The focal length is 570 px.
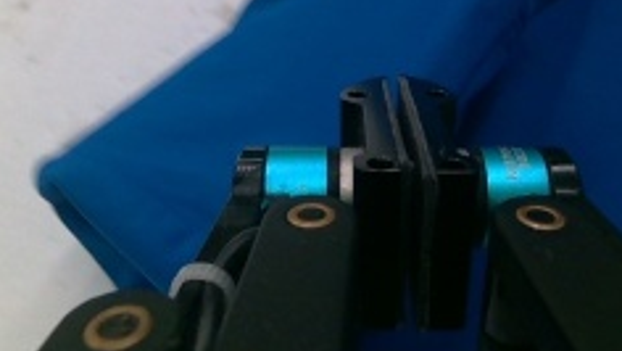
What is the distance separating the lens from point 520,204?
0.255 feet

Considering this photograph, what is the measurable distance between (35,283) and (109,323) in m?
0.15

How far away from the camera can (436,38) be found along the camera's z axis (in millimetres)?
166

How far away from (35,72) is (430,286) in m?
0.22

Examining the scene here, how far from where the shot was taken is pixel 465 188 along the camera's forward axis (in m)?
0.08

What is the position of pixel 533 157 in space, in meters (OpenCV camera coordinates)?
(0.035, -0.003, 0.089)

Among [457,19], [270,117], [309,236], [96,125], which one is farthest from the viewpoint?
[96,125]

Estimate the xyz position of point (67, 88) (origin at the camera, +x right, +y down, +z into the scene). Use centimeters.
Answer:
(-9.9, -3.6, 23.5)

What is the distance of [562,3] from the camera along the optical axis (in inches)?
6.98

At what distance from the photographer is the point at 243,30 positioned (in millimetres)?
212

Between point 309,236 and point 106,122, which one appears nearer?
point 309,236

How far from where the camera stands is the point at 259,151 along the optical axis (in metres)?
0.09

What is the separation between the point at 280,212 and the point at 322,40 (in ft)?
0.43

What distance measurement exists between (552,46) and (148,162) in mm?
134

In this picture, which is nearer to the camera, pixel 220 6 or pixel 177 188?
pixel 177 188

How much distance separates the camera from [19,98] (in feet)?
0.79

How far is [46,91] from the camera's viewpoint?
0.24m

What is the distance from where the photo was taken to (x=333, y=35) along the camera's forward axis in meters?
0.20

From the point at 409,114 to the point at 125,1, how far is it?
19.4 cm

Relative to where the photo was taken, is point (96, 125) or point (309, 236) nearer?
point (309, 236)

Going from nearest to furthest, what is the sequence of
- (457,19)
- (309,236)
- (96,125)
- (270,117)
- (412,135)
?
(309,236) < (412,135) < (457,19) < (270,117) < (96,125)

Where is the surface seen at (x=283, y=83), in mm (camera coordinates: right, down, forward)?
(-9, -32, 195)

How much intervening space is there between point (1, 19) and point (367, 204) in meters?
0.26
